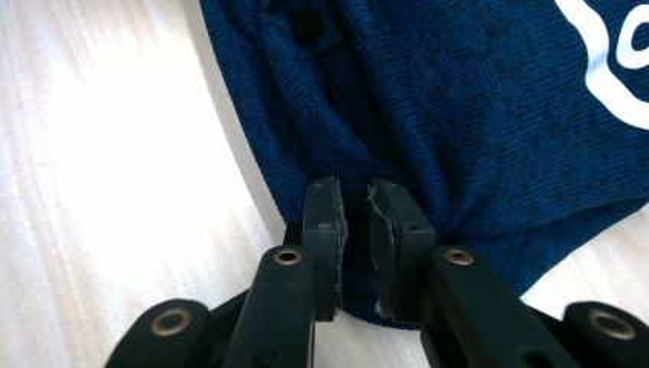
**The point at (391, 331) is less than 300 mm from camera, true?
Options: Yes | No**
Yes

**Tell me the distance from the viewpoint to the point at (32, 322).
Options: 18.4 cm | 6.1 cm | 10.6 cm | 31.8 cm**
10.6 cm

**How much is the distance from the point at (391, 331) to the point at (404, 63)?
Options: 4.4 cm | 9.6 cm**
9.6 cm

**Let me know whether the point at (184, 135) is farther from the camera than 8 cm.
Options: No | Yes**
Yes

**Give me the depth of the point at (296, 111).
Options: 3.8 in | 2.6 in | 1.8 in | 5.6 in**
3.8 in

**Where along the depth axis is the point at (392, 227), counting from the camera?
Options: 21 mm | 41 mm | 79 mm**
79 mm

